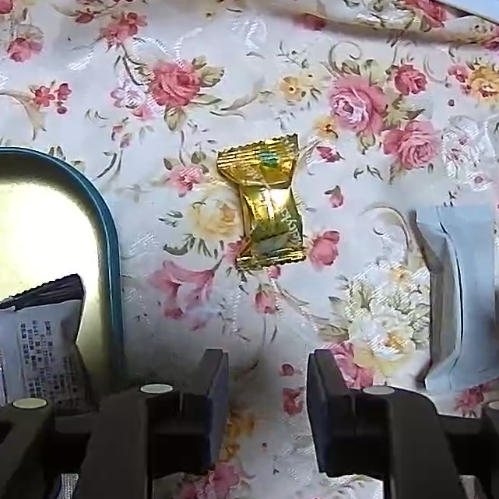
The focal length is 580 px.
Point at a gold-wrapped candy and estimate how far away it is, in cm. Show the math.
Pixel: (262, 204)
Edge pixels: (255, 141), (277, 265)
Apparent size = √((277 - 255)² + (265 - 141)²) = 126 px
Actual size ≈ 5.1 cm
Depth = focal length · actual size / apparent size = 580 · 5.1 / 126 = 23.5 cm
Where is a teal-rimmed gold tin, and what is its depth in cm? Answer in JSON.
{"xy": [104, 219], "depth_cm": 20.1}
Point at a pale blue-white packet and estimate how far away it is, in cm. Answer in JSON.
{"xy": [458, 296], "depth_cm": 25.2}
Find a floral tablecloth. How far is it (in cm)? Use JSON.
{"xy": [81, 86], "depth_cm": 23.4}
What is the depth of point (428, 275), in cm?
25.2
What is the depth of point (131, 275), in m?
0.23
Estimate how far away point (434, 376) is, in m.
0.24
